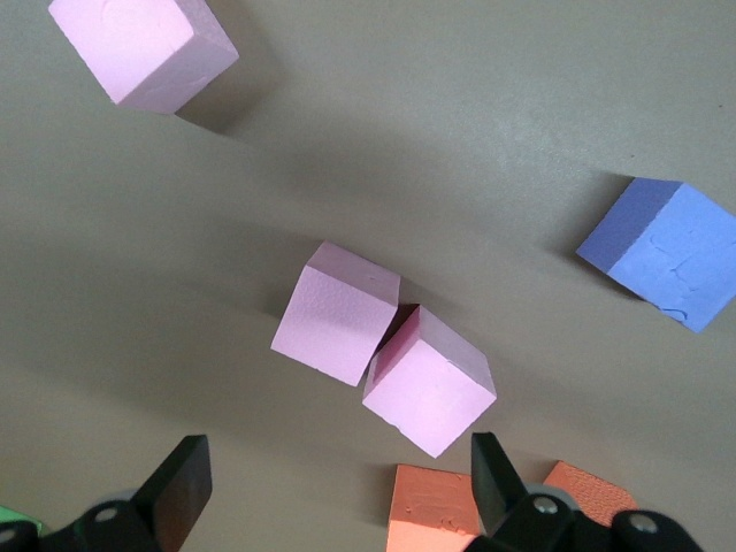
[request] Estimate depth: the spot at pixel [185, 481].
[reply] About 5.1 in
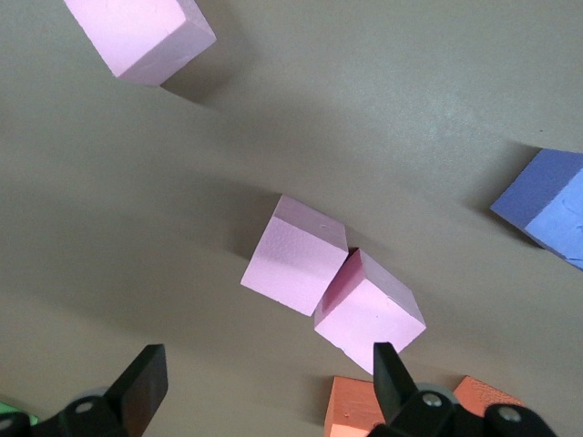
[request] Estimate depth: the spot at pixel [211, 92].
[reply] About 11.3 in
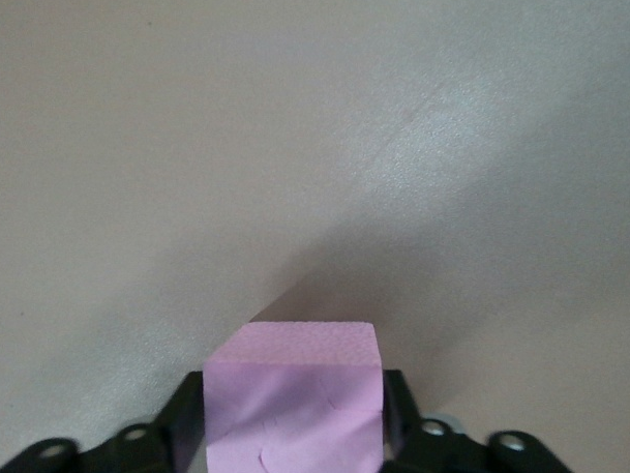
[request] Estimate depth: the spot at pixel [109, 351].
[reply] About 7.9 in
